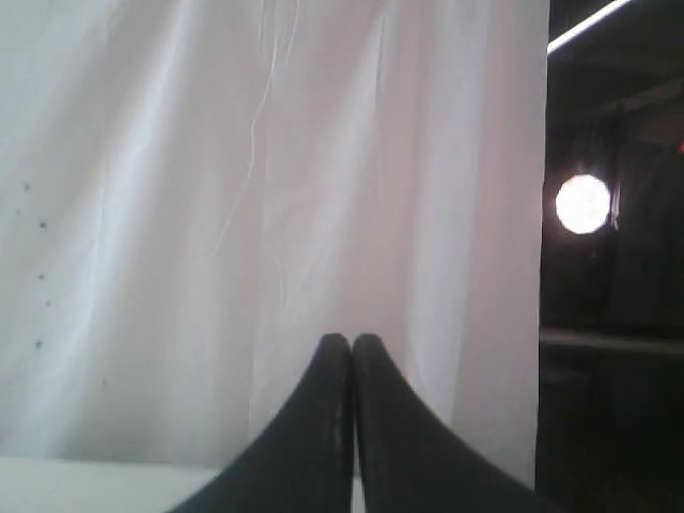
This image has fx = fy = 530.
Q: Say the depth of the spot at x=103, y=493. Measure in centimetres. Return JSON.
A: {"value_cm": 66.2}
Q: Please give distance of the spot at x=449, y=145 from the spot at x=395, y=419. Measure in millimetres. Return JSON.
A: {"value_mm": 781}
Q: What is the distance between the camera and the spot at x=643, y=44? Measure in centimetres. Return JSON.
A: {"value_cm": 105.3}
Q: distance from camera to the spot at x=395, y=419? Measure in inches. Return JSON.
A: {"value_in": 3.2}
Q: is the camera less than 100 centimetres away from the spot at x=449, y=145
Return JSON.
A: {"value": true}
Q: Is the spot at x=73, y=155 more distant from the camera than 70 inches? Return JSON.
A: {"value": false}
